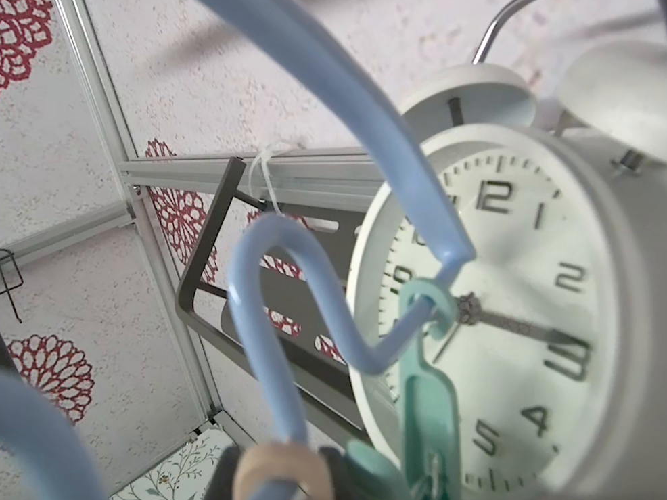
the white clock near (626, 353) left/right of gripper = Right.
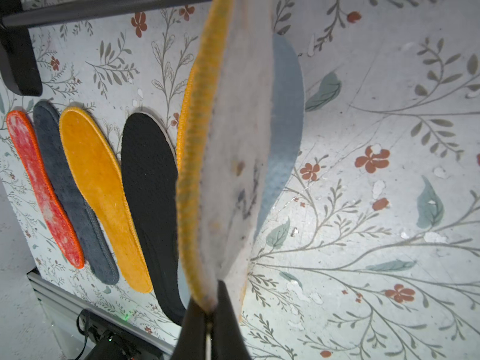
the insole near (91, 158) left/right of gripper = Left.
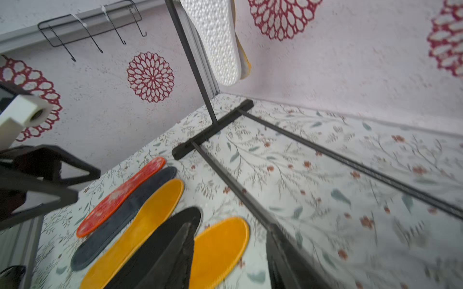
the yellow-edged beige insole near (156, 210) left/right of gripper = Left.
